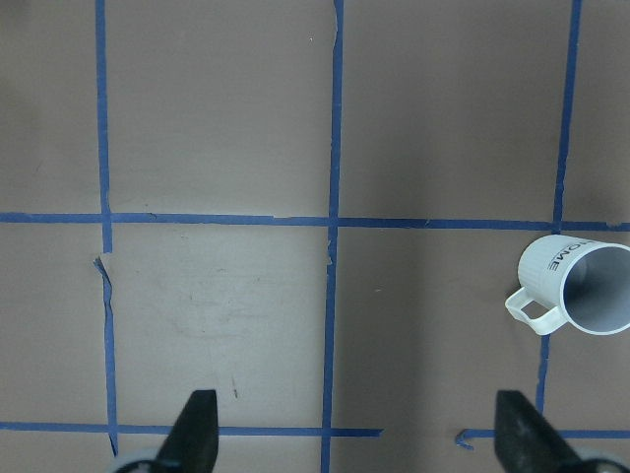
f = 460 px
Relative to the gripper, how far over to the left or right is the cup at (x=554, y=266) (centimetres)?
20.4 cm to the right
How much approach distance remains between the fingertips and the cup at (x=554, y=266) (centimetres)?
26.5 cm
